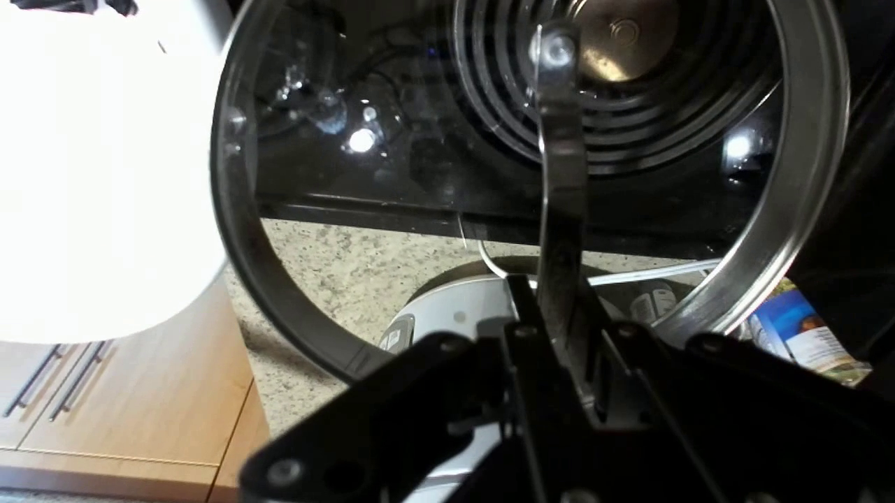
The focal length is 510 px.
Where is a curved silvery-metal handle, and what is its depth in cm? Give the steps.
Location: (563, 154)
Endpoints: (542, 179), (587, 178)
Apparent size = sqrt((587 - 542)^2 + (179 - 178)^2) = 45 px
True size ≈ 1.2 cm
Distance from the camera = focal length * true size / apparent size = 510 * 1.2 / 45 = 13.6 cm
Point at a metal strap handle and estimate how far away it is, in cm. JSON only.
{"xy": [19, 404], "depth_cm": 106.3}
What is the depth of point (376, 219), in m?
0.384
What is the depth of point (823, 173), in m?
0.180
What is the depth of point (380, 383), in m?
0.106
